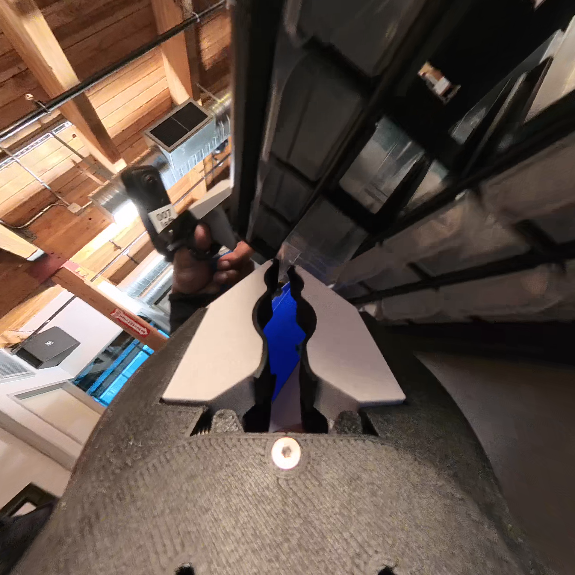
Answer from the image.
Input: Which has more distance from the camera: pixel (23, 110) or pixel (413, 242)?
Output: pixel (23, 110)
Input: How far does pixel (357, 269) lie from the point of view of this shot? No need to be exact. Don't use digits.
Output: nineteen centimetres
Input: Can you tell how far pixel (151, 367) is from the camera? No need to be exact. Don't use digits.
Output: seven centimetres
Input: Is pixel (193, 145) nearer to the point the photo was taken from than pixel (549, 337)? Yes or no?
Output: no
